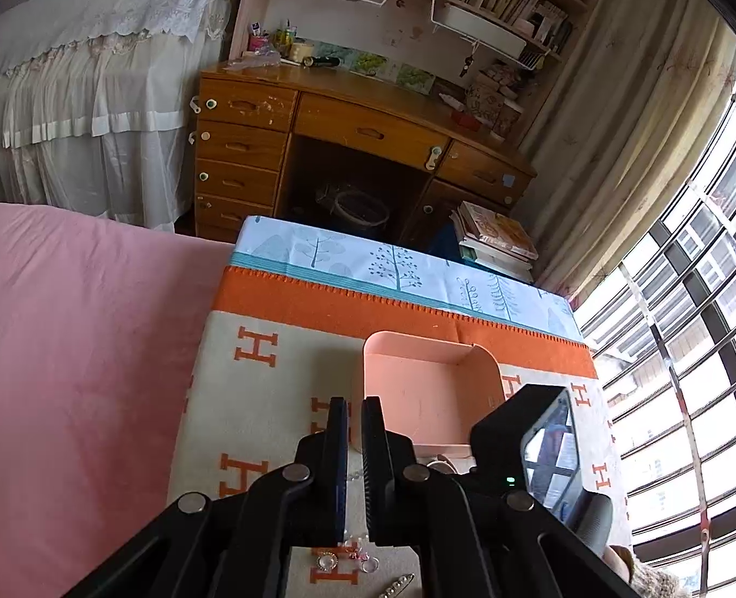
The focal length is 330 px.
- How far is the surface at x=457, y=163 from where the picture was taken (centimeters)? Round it. Just the number.
= 104
- Now find how far the surface at x=145, y=100 is from the surface at x=463, y=96. In centimeters, please. Round it. Just the number.
= 129
- How much distance separates the camera from the surface at x=198, y=292 (centimeters)? Round it. Just the number.
= 52
